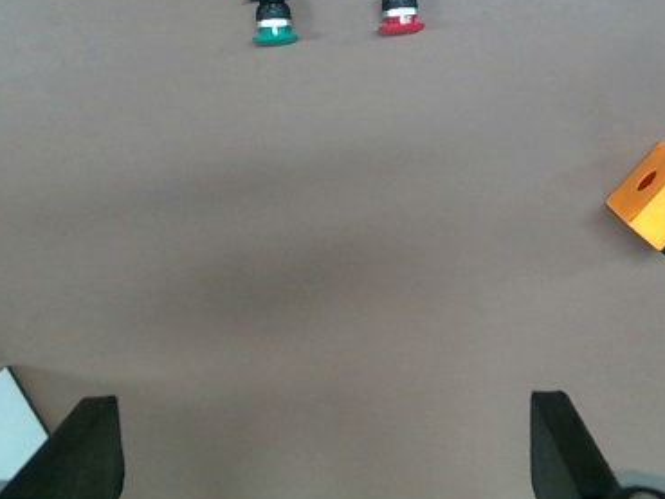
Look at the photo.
For alignment with the orange block @ <662, 195>, would you move the gripper left or right? Answer in a sentence.
I'd say right.
What forward advance puts the fingertips level with the orange block @ <662, 195>? Tell me briefly.
The orange block @ <662, 195>: 366 mm.
